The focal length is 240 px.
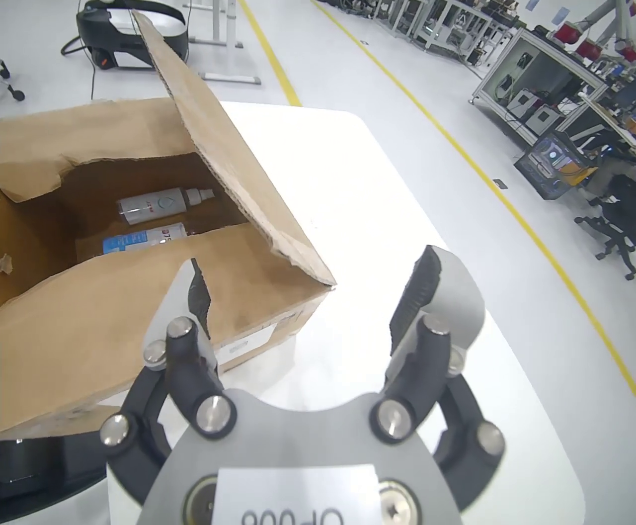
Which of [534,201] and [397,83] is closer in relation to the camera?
[534,201]

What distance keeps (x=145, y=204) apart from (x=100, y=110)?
134 mm

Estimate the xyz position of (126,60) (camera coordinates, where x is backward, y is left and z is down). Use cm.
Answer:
(-152.7, 125.2, -135.0)

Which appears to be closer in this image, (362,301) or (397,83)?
(362,301)

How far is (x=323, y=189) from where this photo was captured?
0.499 m

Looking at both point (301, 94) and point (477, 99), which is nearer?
point (301, 94)

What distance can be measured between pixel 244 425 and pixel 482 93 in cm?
381.3

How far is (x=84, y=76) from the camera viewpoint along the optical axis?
1.428 metres

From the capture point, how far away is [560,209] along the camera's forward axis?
6.482ft

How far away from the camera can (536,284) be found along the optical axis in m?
1.416

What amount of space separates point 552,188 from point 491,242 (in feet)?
3.921

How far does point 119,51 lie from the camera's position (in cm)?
143.1

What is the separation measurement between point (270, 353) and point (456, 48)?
17.486ft

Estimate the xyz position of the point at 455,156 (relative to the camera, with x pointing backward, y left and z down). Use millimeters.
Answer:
(-1973, -1262, -850)

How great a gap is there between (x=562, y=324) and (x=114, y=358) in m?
2.036

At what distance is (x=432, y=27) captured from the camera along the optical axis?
3351mm

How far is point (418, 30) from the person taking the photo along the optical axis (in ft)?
11.226

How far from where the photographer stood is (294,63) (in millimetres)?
2196

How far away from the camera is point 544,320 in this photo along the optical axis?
1.282 meters

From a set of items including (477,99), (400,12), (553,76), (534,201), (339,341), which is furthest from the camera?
(400,12)

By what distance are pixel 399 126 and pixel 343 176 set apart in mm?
1887

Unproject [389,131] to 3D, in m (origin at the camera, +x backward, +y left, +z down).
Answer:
(-1.930, -0.668, -1.034)

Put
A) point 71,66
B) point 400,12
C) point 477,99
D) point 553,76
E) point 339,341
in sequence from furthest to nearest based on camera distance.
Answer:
point 400,12
point 477,99
point 553,76
point 71,66
point 339,341
